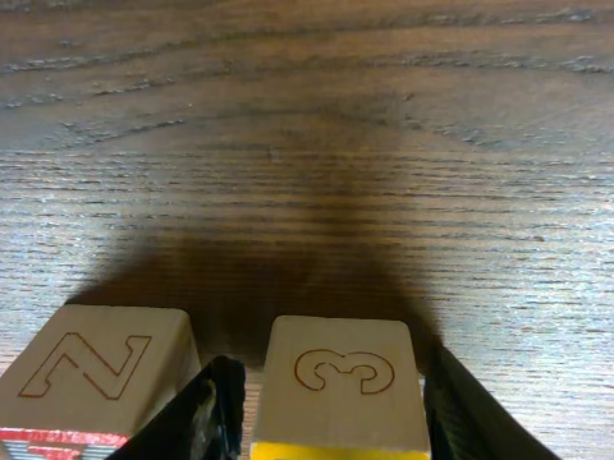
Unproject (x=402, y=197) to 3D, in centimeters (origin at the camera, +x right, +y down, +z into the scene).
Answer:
(1.7, -0.6, 7.5)

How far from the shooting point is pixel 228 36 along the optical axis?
64mm

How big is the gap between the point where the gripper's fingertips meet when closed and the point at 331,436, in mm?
28

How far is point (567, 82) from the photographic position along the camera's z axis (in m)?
0.063

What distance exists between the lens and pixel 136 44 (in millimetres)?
66

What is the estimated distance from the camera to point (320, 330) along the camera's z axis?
87mm

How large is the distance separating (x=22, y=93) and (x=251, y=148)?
0.130 ft

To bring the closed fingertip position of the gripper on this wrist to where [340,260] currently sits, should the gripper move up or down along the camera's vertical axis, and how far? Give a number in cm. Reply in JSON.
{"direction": "up", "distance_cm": 2.8}

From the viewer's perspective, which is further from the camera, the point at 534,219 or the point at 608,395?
the point at 608,395

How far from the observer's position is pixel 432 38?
0.201 feet

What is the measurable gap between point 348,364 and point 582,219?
51 mm

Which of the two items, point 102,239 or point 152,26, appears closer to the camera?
point 152,26

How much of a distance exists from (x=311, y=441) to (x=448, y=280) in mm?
40

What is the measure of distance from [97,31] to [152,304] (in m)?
0.056

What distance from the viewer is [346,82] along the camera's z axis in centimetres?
6.6

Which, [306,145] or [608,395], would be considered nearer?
[306,145]

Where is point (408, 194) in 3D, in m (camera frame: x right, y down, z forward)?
(0.018, -0.006, 0.075)

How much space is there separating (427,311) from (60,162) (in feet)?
0.256

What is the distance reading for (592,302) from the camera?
0.273ft

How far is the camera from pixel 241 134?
0.235 ft

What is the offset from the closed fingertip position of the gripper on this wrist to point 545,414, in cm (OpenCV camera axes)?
(5.8, 1.3, 0.7)

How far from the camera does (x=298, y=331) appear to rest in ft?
0.283

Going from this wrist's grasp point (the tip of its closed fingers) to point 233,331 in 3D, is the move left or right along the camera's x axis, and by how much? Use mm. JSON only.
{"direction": "left", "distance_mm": 19}

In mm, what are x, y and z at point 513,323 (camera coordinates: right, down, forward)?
(45, 20, 88)

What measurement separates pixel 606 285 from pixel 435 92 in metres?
0.054
